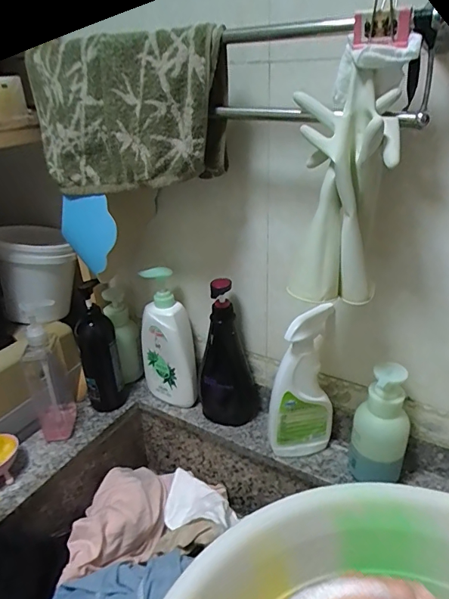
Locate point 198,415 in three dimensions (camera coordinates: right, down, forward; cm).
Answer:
(-4.9, 21.7, 81.0)

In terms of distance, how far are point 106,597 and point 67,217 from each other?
20.76 inches

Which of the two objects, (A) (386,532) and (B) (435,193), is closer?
(A) (386,532)

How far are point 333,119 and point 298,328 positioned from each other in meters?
0.27

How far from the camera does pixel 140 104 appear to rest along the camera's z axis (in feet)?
1.83

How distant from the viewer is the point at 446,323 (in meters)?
0.57

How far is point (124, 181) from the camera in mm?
627

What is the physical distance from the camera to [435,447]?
65.2cm

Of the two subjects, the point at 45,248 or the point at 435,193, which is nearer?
the point at 435,193

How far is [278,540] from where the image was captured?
1.417 ft

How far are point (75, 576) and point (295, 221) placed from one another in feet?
1.92

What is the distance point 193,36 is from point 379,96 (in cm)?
22.4

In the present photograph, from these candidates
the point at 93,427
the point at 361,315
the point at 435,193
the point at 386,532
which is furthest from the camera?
the point at 93,427

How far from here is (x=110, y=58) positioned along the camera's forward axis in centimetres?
55.4

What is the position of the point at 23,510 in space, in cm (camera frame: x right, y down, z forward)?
(-30.7, 32.3, 66.1)

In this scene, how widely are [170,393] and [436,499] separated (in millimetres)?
492

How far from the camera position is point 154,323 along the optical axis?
75.9 cm

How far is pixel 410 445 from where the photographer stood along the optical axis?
0.67m

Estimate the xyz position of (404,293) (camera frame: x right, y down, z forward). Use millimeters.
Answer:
(239, -9, 575)

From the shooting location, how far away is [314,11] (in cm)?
52.2

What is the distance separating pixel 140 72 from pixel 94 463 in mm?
647

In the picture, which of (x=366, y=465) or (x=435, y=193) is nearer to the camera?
(x=435, y=193)

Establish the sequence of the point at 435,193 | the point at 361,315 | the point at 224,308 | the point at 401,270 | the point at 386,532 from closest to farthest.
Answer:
the point at 386,532, the point at 435,193, the point at 401,270, the point at 361,315, the point at 224,308
